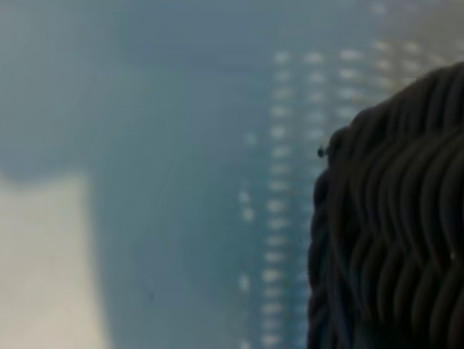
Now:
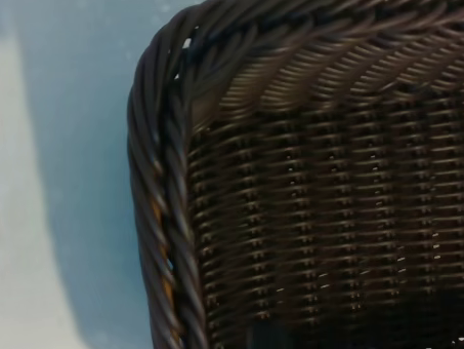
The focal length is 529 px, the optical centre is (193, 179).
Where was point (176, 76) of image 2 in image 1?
moved
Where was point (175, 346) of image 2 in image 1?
moved
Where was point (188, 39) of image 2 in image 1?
moved
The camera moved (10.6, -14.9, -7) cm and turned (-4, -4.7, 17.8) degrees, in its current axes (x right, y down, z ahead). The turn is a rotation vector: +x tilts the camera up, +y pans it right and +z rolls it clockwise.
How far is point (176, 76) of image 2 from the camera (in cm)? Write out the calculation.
Same point in image 1: it moved, so can't triangulate
Depth by eye ≈ 11.5 cm
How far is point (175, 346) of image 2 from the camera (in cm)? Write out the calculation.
Same point in image 1: it moved, so can't triangulate
Depth by eye ≈ 12.3 cm
